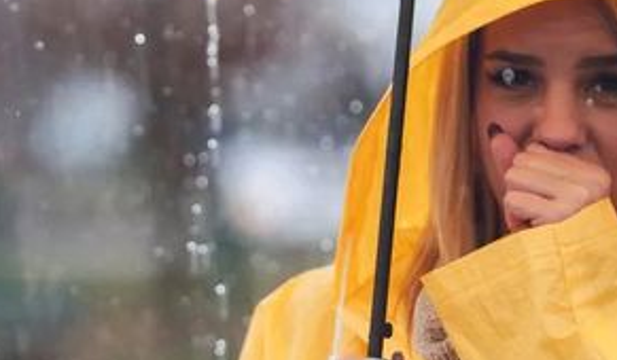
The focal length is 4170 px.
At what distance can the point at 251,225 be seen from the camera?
24091 mm

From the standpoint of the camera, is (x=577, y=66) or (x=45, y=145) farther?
(x=45, y=145)

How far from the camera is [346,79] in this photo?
25877mm

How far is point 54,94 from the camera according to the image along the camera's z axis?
2482cm

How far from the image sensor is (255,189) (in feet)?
80.8

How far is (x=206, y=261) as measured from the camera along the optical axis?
24.1 m

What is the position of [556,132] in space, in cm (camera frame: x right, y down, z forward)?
(28, -5, 471)

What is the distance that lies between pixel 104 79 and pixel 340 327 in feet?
65.4

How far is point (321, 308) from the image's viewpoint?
16.9ft

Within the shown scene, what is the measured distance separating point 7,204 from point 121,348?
4.22ft

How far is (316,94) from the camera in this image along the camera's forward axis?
25608 mm

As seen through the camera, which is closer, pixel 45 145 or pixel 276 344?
pixel 276 344

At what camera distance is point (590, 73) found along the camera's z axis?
486 cm

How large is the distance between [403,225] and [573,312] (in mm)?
966

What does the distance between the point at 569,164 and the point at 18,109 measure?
19.7 m

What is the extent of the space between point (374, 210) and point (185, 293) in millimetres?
19001

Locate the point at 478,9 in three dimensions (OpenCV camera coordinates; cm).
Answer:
(20, -20, 491)

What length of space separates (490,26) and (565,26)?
0.17 metres

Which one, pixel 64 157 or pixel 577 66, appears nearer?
pixel 577 66

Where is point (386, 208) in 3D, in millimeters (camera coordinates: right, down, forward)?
(89, 33, 4754)

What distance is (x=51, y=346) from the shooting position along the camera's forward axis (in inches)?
894
